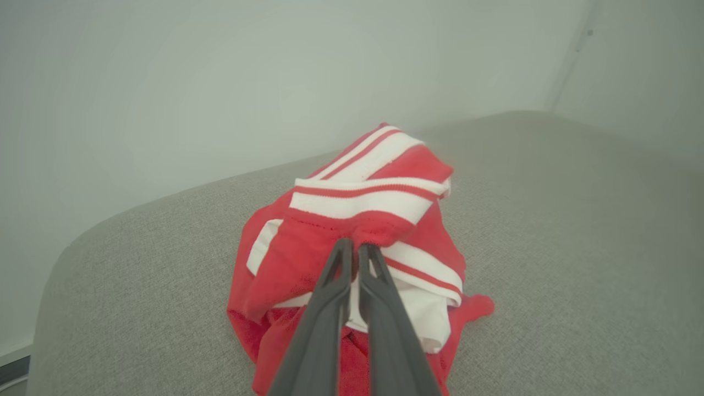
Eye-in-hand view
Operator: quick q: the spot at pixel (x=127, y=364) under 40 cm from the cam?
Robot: Yes
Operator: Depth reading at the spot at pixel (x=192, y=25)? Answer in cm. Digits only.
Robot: 36.3
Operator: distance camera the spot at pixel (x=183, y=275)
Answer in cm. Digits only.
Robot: 20.6
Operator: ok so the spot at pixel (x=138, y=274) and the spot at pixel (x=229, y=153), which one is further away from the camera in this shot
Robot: spot at pixel (x=229, y=153)
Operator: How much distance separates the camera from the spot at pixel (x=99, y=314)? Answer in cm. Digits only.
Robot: 19.2
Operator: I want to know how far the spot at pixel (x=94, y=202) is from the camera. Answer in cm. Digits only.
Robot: 42.3
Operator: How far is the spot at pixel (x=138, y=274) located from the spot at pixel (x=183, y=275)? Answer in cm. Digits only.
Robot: 4.0
